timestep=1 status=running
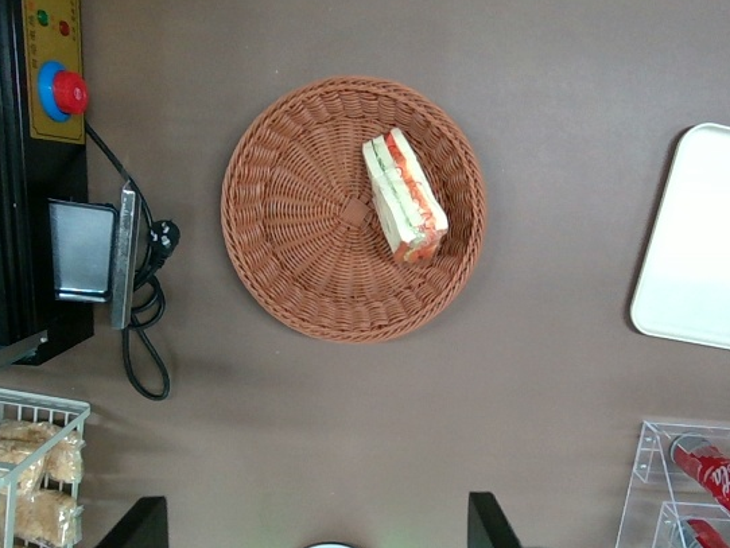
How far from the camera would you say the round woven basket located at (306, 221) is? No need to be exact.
I'd say 0.62 meters.

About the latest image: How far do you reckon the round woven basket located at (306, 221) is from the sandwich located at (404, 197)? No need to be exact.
Best guess: 0.14 meters.

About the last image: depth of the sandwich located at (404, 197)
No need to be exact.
0.54 meters, roughly.

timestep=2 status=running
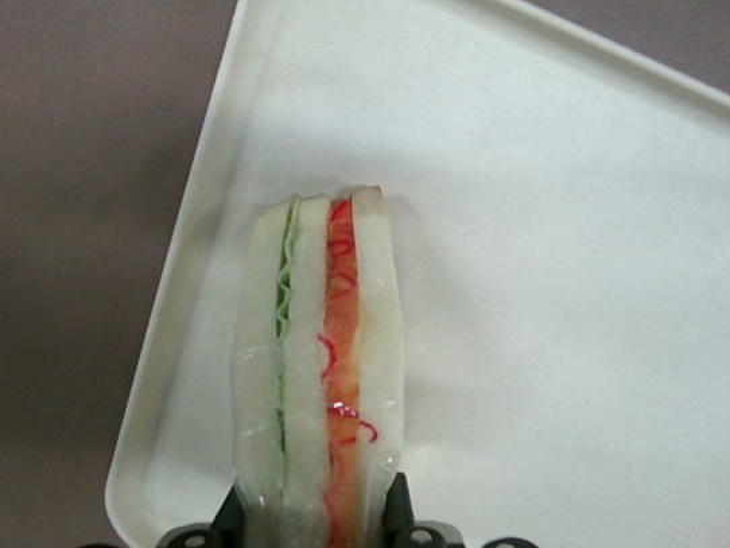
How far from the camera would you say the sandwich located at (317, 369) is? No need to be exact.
0.15 meters.

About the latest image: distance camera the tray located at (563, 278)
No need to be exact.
Close to 0.20 meters.

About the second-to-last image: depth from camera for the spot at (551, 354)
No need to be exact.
Close to 0.66 meters.

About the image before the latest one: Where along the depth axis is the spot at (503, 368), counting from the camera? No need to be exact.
I'd estimate 0.67 meters.

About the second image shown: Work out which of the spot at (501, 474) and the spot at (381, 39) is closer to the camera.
Pretty sure it's the spot at (381, 39).

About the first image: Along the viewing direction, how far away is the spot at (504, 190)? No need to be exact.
Its depth is about 0.63 meters.

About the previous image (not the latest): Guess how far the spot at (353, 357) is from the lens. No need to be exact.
About 0.67 meters from the camera.

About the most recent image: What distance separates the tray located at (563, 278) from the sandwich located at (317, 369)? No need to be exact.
My estimate is 0.11 meters.

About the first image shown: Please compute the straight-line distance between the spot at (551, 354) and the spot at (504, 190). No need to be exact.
It comes to 0.22 meters.

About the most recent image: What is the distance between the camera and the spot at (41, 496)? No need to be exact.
It's roughly 0.25 meters from the lens.

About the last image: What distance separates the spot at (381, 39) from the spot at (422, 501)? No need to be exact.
~0.19 meters

